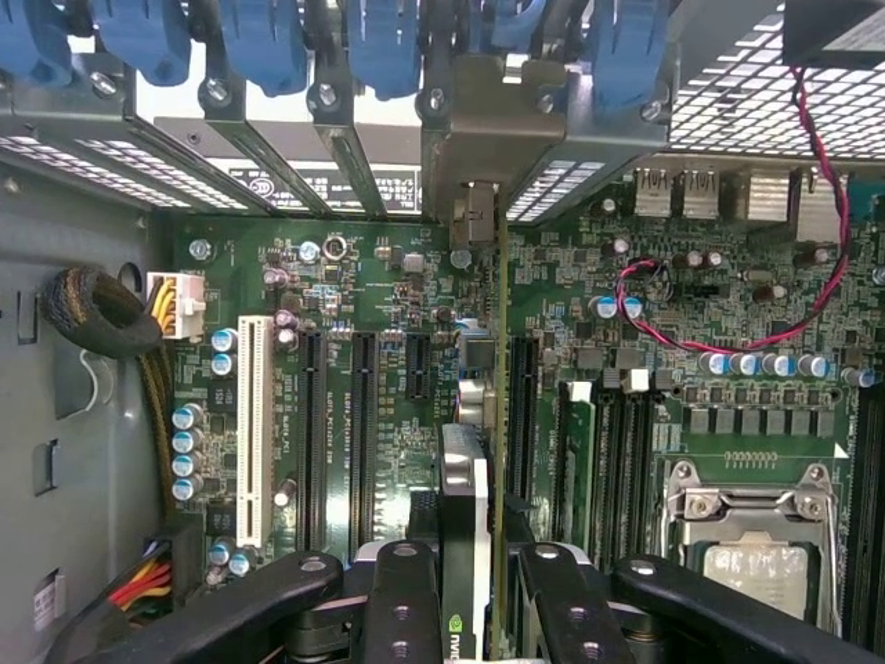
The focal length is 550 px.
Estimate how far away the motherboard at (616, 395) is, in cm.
22.0
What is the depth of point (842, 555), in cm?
22.2
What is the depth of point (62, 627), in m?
0.160
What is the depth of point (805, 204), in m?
0.186
